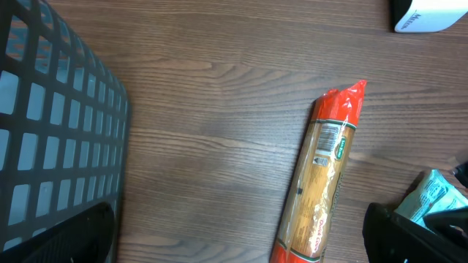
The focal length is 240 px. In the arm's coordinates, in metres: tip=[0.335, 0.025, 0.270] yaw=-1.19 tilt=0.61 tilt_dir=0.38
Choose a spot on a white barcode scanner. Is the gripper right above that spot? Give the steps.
White barcode scanner: pixel (421, 15)
Going straight down, the gripper lands at: (234, 181)
Error right in the image ≈ 0.280 m
Error up in the image ≈ 0.249 m
Image right, in the arm's axes = (cos(yaw), sin(yaw)) = (cos(-1.19), sin(-1.19)) = (0.372, -0.928)
Image up, in the arm's axes = (-sin(yaw), cos(yaw)) = (0.928, 0.372)
Move = error right × image right + error up × image up = 0.280 × (0.372, -0.928) + 0.249 × (0.928, 0.372) = (0.335, -0.167) m
New position = tip + move = (0.335, 0.025) + (0.335, -0.167) = (0.670, -0.142) m
Distance to move = √(0.335² + (-0.167)²) = 0.374 m
Lined up (within 0.02 m)? 0.374 ≥ 0.02, so no
